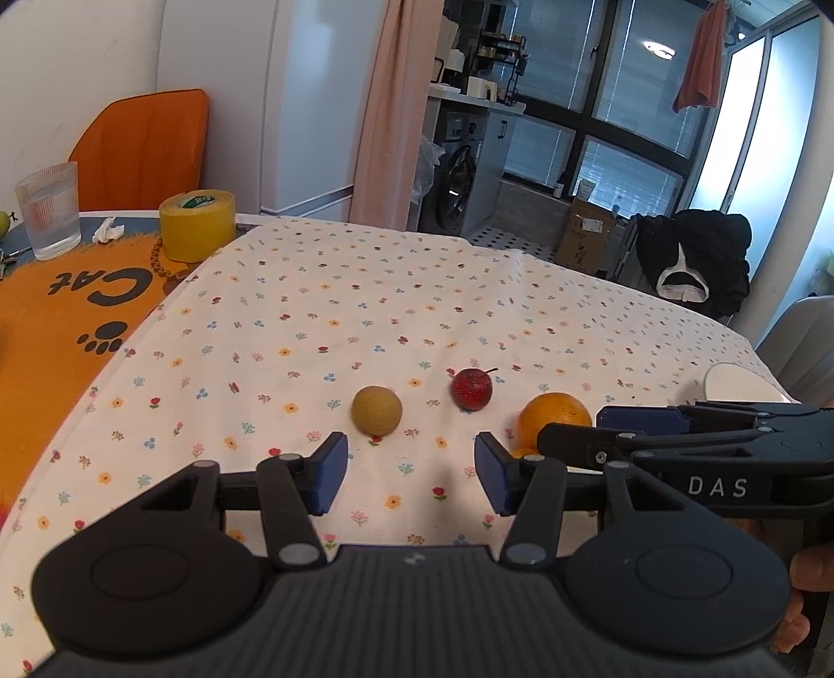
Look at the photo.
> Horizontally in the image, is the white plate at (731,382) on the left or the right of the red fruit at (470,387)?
Right
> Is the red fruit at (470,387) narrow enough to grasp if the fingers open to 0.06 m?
Yes
